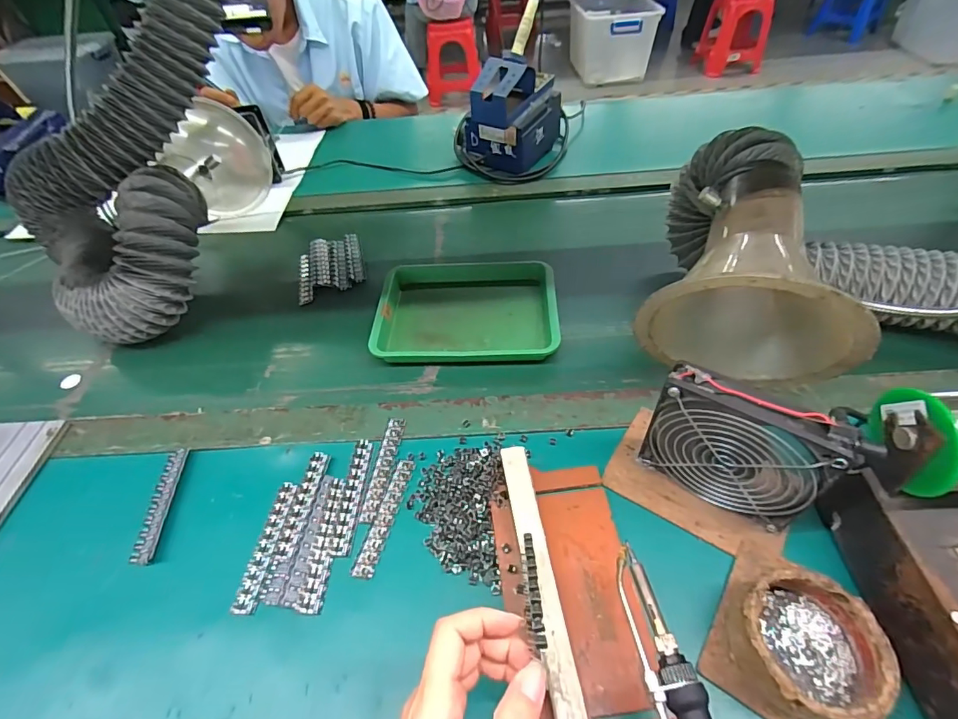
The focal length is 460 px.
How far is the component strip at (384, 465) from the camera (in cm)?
43.2
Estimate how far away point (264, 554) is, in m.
0.389
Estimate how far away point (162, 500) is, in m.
0.416
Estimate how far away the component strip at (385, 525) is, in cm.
40.4
